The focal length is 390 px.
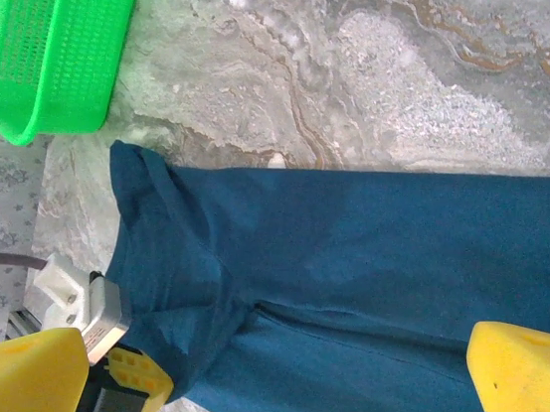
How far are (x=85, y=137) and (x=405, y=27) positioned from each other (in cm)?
47.9

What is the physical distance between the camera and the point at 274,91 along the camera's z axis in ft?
1.085

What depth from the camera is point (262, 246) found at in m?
0.315

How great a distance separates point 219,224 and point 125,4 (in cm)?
34.1

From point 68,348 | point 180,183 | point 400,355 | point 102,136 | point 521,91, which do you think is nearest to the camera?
point 68,348

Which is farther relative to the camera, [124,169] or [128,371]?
[124,169]

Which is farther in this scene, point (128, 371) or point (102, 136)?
point (102, 136)

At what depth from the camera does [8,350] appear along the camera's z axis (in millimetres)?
78

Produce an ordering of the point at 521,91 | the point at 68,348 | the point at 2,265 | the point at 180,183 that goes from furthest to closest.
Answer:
the point at 2,265 → the point at 180,183 → the point at 521,91 → the point at 68,348

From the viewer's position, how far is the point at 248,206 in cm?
32.7

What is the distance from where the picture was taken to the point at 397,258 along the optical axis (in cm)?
24.6

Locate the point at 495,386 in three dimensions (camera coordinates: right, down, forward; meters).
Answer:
(0.048, 0.040, 0.085)

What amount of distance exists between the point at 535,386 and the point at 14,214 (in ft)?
2.635

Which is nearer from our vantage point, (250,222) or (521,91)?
(521,91)

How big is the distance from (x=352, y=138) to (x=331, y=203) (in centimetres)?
4.9

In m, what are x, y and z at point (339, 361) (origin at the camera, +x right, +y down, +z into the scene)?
(0.044, 0.106, 0.266)

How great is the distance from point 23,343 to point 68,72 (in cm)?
45.3

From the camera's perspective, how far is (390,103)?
0.261 meters

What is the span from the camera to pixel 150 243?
16.36 inches

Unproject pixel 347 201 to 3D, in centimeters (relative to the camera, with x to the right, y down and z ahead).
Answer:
(5.0, -0.4, 27.1)

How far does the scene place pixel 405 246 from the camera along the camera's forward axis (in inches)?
9.56

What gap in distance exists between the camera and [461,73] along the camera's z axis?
233 mm

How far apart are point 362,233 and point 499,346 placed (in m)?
0.180
